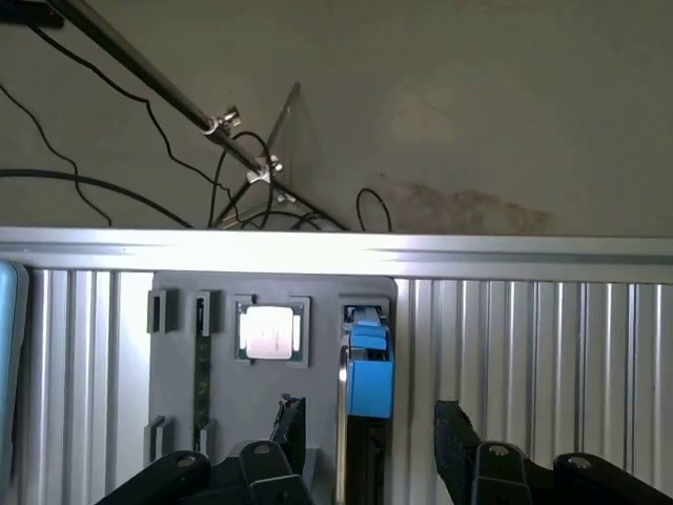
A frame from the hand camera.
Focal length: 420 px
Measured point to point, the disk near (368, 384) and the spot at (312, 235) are 181 mm apart.
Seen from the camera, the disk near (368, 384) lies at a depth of 190 mm.
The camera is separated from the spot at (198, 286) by 347 mm.
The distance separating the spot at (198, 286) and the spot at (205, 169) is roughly 949 mm.
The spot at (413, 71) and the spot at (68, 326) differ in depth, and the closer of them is the spot at (68, 326).
